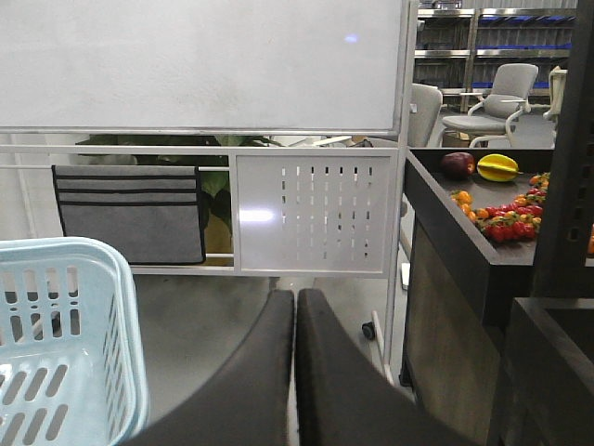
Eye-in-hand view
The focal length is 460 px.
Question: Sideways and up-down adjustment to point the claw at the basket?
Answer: Left 0.210 meters, then down 0.238 meters

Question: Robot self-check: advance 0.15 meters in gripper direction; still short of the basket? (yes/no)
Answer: Yes

